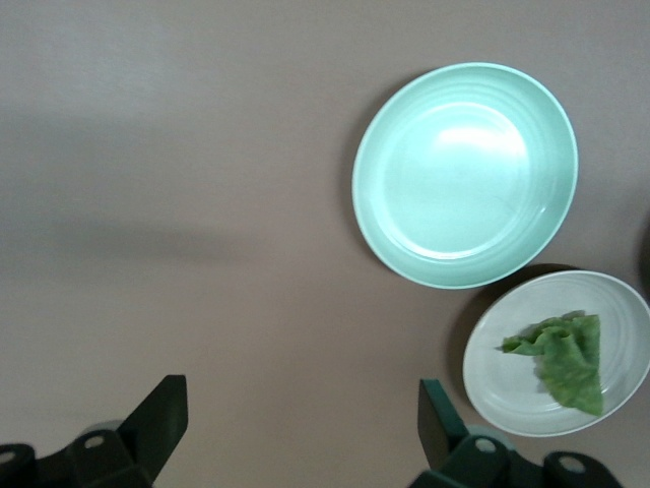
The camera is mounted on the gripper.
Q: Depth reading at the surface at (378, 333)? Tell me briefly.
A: I'd say 0.419 m.
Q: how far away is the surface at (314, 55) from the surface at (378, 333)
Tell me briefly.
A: About 0.277 m apart.
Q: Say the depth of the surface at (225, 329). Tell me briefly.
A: I'd say 0.413 m.
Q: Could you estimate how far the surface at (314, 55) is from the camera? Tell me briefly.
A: Somewhere near 0.335 m.
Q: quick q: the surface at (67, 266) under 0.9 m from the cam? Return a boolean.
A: True
